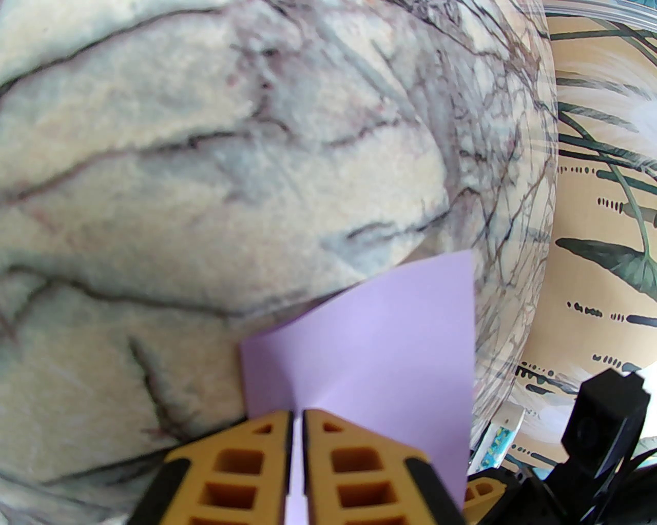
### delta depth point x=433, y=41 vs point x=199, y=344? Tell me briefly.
0.032 metres, approximately.

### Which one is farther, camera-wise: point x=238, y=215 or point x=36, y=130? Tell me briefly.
Point x=238, y=215.

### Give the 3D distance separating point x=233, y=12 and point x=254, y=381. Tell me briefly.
About 0.084 metres.

